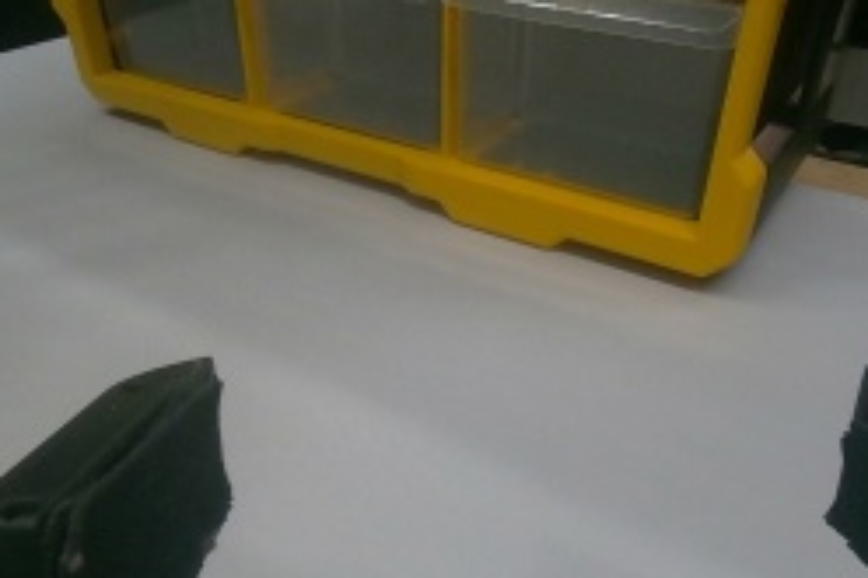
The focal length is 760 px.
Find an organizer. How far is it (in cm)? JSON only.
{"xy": [540, 78], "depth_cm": 30.2}
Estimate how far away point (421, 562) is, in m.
0.197
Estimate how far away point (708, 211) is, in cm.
28.2
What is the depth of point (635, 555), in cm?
19.8
